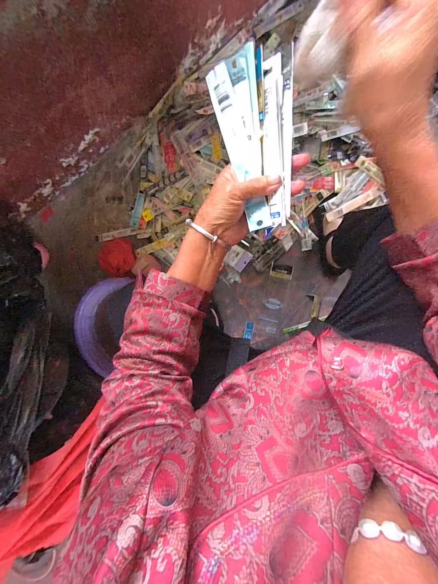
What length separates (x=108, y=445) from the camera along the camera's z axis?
0.222 meters

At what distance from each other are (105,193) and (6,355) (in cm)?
55.4

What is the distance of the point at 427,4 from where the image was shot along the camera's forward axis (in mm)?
158

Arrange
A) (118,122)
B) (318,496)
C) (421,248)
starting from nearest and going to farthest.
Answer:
(318,496), (421,248), (118,122)

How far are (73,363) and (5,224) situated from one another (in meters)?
0.509

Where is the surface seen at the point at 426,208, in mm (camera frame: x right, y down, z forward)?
(183, -74, 223)

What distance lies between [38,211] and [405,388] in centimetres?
105.8

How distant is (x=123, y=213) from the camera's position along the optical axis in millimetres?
838

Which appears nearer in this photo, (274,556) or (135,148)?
(274,556)

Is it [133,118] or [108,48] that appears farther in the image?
[133,118]

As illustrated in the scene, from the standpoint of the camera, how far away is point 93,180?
2.749 feet

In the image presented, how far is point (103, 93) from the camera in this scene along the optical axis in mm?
670

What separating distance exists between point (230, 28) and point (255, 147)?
711mm

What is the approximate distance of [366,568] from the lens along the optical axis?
127 millimetres

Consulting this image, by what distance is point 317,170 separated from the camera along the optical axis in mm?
684

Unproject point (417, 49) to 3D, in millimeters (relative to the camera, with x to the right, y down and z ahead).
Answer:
(129, -157, 164)

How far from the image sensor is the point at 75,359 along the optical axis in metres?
0.680

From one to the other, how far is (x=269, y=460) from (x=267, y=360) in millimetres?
85

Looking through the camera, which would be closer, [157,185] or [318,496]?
[318,496]

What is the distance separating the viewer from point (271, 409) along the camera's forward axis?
0.201m

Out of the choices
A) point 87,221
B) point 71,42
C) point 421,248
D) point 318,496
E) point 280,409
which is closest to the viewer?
point 318,496

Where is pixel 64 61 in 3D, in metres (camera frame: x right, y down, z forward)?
(-0.348, -0.520, 0.570)

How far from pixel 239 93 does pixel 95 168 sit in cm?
73.3
